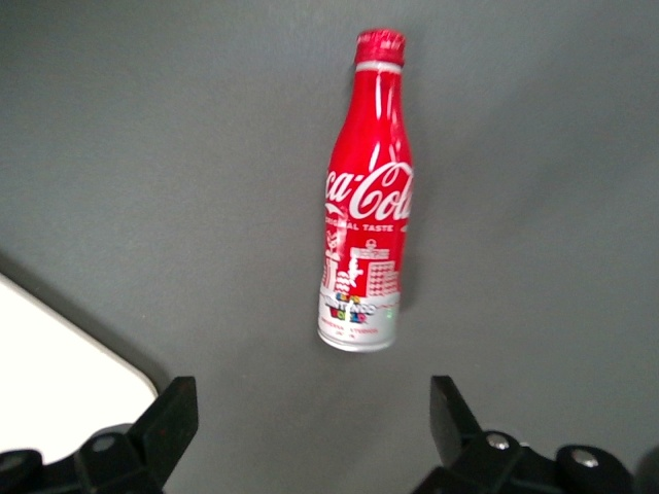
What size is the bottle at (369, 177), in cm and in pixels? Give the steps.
Physical size ≈ 17.9 cm
Edges: (358, 351), (379, 28)
Apparent size = √((379 − 358)² + (351 − 28)²) = 324 px
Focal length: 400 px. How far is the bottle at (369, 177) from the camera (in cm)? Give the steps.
Depth = focal length × physical size / apparent size = 400 × 17.9 / 324 = 22.1 cm
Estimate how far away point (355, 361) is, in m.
0.294
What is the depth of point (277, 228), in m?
0.268
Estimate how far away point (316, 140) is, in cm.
25.5
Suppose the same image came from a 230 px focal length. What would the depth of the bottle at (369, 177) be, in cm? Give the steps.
Depth = focal length × physical size / apparent size = 230 × 17.9 / 324 = 12.7 cm
